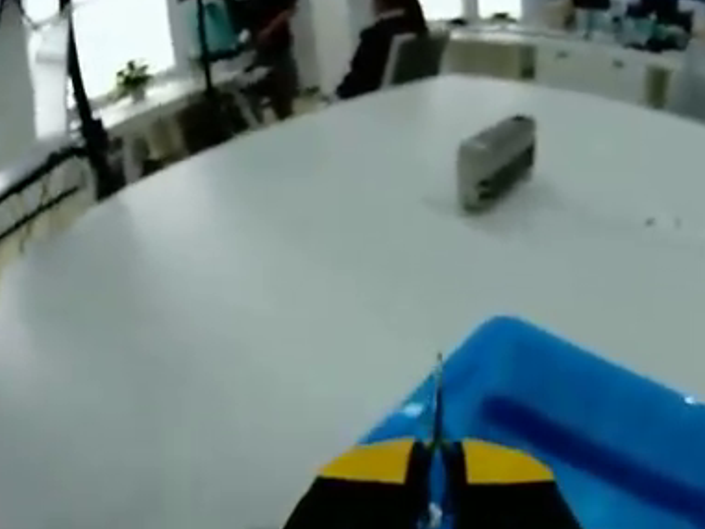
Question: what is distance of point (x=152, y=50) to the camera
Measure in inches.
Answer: Around 132.2 in.

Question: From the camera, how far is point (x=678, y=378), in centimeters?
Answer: Its depth is about 16.7 cm.

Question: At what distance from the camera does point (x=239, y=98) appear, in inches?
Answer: Maybe 79.6 in.

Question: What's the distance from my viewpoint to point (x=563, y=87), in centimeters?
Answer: 210.1 cm, roughly.

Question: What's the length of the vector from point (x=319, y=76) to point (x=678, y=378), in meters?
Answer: About 4.536 m.

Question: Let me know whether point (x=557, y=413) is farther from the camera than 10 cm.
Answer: yes

